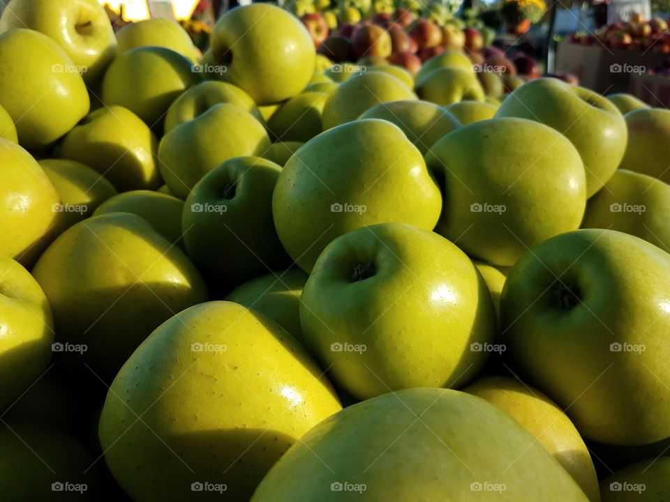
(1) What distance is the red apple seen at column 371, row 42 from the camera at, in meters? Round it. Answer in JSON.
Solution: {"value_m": 1.7}
